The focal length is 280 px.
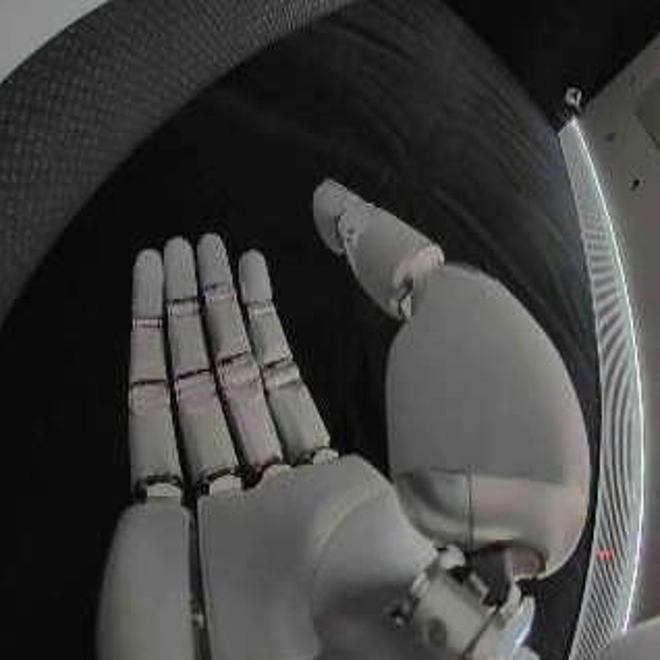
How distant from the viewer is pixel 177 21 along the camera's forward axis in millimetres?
161

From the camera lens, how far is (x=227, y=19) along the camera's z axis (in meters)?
0.21

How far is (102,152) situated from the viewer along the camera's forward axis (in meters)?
0.18

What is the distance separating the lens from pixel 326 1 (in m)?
0.38

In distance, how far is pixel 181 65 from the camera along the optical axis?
203 millimetres

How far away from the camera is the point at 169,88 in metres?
0.21

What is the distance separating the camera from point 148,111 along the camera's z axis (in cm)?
20.2

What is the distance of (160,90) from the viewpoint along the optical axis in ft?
0.66

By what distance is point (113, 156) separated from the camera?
0.627 feet
